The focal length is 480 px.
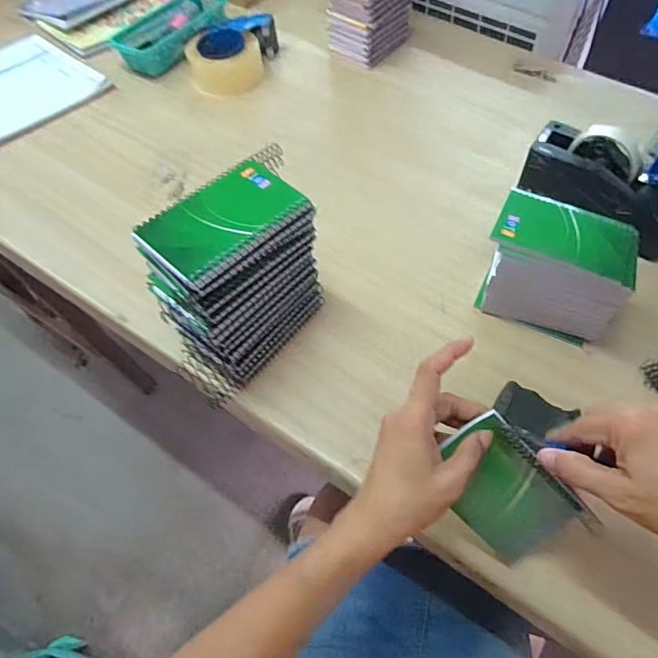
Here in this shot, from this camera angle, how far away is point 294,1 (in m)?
1.048

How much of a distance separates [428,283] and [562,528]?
306mm

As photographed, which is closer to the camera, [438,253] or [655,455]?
[655,455]

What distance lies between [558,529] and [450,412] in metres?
0.170

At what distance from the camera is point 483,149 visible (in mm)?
722

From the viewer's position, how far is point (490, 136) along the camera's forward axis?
73.2cm

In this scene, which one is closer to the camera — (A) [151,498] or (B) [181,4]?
(B) [181,4]

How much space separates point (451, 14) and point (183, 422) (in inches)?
51.12

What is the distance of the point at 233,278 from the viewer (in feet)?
1.399

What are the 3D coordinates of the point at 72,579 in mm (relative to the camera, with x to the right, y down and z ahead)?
(-668, 661, 1389)

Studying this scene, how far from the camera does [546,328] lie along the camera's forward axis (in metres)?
0.549

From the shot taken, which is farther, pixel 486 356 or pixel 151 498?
pixel 151 498

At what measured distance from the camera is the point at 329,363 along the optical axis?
0.537 meters

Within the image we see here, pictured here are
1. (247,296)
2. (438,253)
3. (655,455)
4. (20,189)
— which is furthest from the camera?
(20,189)

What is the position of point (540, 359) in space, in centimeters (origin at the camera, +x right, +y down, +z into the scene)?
(24.5, 3.5, 53.2)

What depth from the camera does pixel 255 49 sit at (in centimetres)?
84.6

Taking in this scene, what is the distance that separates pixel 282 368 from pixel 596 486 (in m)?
0.340

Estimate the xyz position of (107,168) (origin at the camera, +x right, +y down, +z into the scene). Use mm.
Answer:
(-321, -238, 749)

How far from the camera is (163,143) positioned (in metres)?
0.775

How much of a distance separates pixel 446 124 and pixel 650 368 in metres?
0.497

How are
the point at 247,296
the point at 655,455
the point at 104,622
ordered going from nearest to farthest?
1. the point at 655,455
2. the point at 247,296
3. the point at 104,622

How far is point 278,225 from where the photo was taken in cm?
42.6

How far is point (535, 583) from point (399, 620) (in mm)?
225
